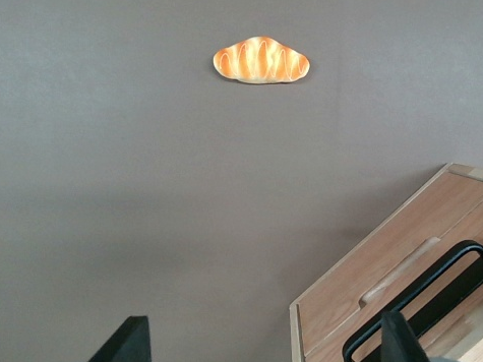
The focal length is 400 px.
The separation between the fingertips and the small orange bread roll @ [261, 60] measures 43.0 centimeters.
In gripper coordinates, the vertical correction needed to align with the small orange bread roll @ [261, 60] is 14.5 centimeters up.
